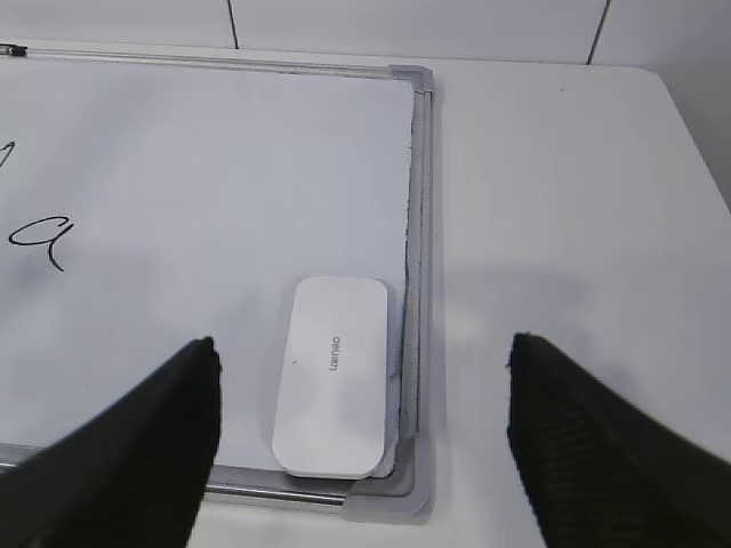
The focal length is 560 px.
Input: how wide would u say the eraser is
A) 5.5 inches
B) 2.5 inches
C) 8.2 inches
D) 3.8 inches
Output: B) 2.5 inches
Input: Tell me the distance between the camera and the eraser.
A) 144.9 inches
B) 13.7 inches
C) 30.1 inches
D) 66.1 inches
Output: B) 13.7 inches
